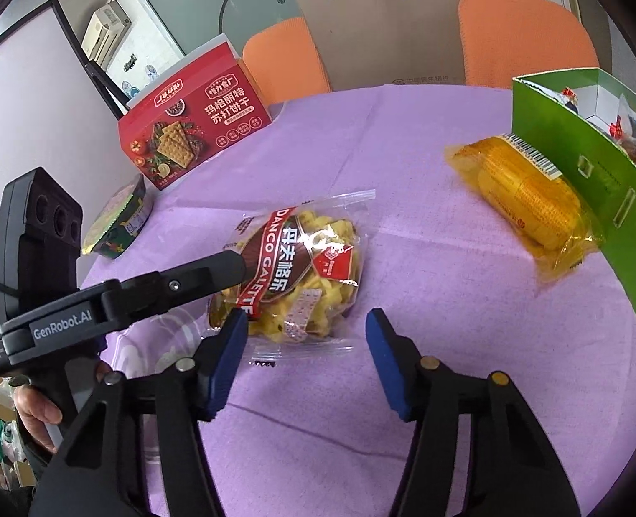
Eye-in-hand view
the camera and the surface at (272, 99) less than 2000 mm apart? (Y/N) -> Y
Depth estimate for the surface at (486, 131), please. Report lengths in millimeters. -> The surface at (486, 131) sits about 177 mm away.
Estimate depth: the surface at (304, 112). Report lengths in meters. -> Approximately 0.317 m.
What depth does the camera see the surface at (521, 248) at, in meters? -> I'd say 0.119 m.
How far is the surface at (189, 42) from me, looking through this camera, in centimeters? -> The camera is 86.3 cm from the surface at (189, 42).
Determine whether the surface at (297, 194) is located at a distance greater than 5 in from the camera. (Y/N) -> Y
